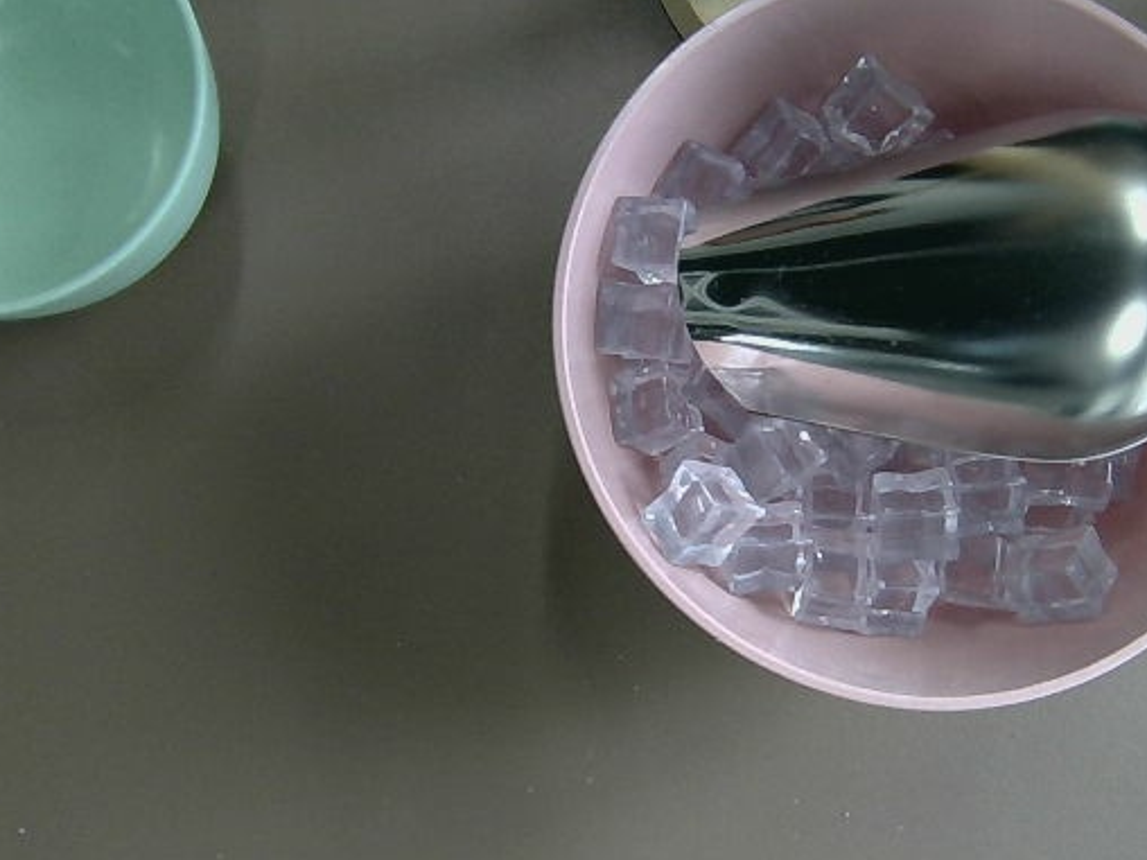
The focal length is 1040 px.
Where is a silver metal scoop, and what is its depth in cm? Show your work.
Pixel: (1030, 290)
Edge pixels: (1009, 130), (1092, 454)
Apparent span = sqrt((1092 - 1009)^2 + (454 - 130)^2) = 334 px
Real span ≈ 8.7 cm
Distance from the camera = focal length * real span / apparent span = 1040 * 8.7 / 334 = 27.1 cm
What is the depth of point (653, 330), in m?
0.297
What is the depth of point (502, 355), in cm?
35.9
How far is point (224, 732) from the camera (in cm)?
34.6
